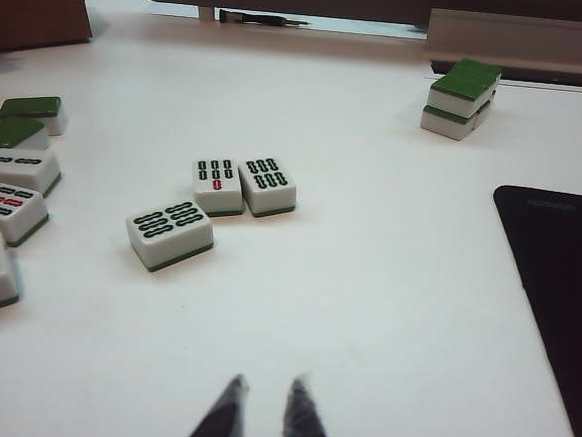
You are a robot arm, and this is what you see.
Between point (194,435) and point (492,293), what's closest to the camera?
=> Point (194,435), it seems.
Determine whether point (397,201) is positioned at a distance of less than 20 cm from the camera. Write 1 for yes and 0 for no.
=> 0
is point (421,327) closer than 10 cm to the camera
Write 1 for yes and 0 for no.
=> 0
Point (36,122) to point (492,293), how far? Roughly is fine.
=> Approximately 37 cm.
Tell me which of point (415,237) and point (36,122) sits nearer to the lens.
=> It looks like point (415,237) is nearer.
Kindly provide the distance between point (38,293) and point (415,237). Roughly is fine.
=> Best guess: 24 cm.
Between point (421,327) and point (194,435), how far is it? Roughly is fine.
=> Straight line: 13 cm.
